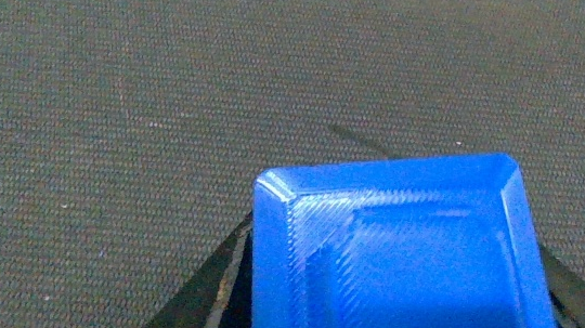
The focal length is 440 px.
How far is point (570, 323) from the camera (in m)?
0.064
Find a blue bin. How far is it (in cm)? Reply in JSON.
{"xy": [395, 265], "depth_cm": 6.5}
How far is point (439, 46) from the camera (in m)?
0.167
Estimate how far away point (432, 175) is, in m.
0.071
